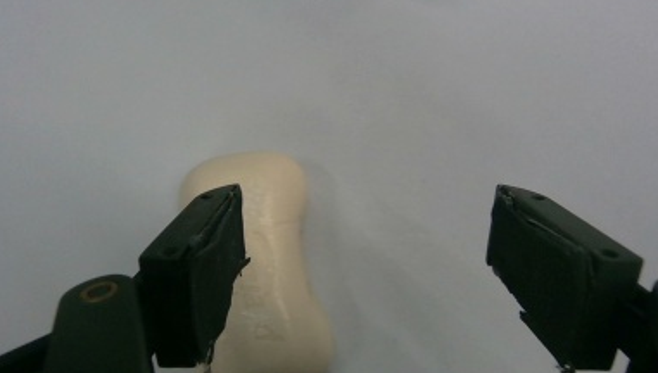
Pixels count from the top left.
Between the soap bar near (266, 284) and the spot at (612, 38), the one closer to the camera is the soap bar near (266, 284).
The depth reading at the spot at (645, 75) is 19.7 cm.
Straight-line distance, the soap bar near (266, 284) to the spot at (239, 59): 11.7 cm.
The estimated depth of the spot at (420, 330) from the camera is 16.3 cm.
